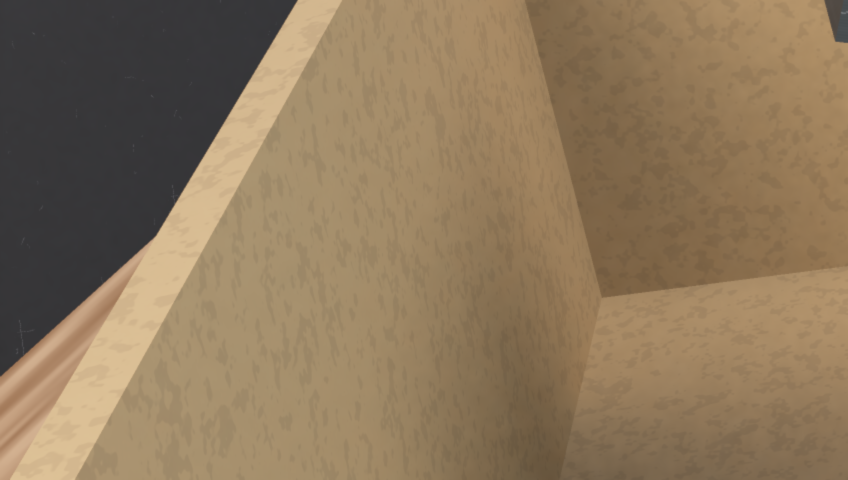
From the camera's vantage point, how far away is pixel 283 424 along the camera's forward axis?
27.5 centimetres

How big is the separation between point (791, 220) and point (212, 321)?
0.701ft

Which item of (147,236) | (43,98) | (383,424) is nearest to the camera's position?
(383,424)

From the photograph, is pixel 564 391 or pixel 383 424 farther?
pixel 564 391

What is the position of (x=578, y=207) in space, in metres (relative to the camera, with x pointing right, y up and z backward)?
(0.032, 0.007, -0.453)

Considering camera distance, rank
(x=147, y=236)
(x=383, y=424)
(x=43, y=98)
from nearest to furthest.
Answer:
1. (x=383, y=424)
2. (x=43, y=98)
3. (x=147, y=236)

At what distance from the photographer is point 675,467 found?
40.0cm

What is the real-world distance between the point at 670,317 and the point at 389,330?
139 millimetres

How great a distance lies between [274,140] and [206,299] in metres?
0.04

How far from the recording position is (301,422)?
0.921 feet

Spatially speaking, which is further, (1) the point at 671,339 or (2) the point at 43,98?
(2) the point at 43,98

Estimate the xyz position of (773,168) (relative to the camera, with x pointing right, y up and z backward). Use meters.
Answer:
(0.071, 0.015, -0.440)

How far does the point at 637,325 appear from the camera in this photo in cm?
44.9

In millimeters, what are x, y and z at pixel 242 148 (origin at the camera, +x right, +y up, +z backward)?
(-24, 12, -281)

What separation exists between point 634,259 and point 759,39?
0.188 feet

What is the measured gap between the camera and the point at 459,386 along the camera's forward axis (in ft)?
1.15

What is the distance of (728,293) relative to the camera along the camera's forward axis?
1.478 feet

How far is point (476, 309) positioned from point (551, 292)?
55 millimetres

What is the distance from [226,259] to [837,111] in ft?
0.66

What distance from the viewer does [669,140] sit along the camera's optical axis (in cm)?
44.1

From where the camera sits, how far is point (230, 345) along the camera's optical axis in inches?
10.29

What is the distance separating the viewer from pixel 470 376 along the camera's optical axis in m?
0.36

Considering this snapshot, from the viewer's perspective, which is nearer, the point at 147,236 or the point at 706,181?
the point at 706,181
